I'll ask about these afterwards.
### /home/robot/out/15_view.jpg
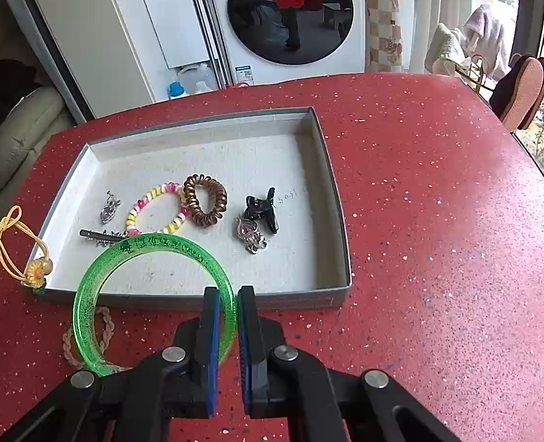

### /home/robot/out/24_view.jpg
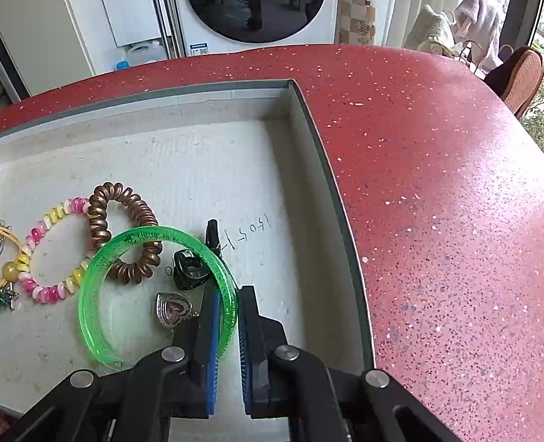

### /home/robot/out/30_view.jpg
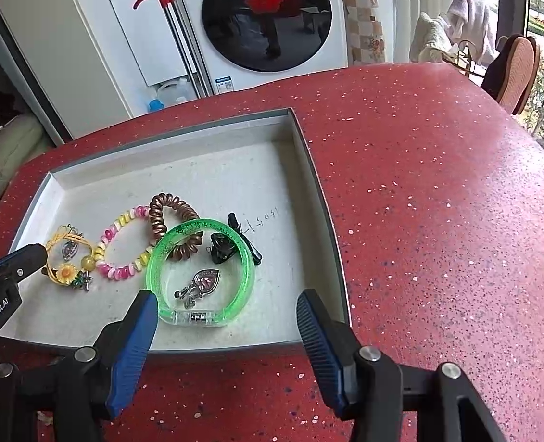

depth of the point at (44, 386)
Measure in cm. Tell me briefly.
I'd estimate 5.5cm.
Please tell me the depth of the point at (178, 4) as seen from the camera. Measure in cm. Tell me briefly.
Somewhere near 75.7cm.
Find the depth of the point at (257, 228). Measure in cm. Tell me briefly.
The camera is 22.6cm from the point at (257, 228).
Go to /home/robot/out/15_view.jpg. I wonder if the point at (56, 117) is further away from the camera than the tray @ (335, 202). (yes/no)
yes
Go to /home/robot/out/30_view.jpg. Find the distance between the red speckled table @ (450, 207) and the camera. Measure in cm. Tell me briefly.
The camera is 21.7cm from the red speckled table @ (450, 207).
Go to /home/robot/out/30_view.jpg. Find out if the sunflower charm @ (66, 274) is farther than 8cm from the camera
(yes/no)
yes
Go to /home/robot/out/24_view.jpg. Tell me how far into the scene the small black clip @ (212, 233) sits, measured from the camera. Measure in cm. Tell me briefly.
The camera is 15.2cm from the small black clip @ (212, 233).
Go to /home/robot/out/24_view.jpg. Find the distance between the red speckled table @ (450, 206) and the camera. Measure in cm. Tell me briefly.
18.4cm or so.
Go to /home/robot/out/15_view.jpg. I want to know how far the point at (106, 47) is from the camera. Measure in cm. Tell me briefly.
Looks like 72.6cm.
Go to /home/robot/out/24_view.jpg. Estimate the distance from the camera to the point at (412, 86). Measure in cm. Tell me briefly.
The depth is 26.9cm.
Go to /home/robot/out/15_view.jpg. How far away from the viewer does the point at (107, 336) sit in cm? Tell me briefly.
Close to 20.4cm.
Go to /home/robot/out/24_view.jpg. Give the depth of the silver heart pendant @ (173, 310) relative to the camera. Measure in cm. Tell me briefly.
About 13.3cm from the camera.
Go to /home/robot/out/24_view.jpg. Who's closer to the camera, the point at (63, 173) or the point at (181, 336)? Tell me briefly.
That's the point at (181, 336).
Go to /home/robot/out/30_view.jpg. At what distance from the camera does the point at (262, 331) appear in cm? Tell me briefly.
Around 17.7cm.
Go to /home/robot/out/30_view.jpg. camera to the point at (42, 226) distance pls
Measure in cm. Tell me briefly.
25.7cm from the camera.
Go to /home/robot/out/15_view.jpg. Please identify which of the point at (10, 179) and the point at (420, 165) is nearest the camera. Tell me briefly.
The point at (420, 165) is closer to the camera.
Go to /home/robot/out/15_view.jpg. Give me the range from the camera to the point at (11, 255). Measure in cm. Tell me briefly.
It's 27.3cm away.
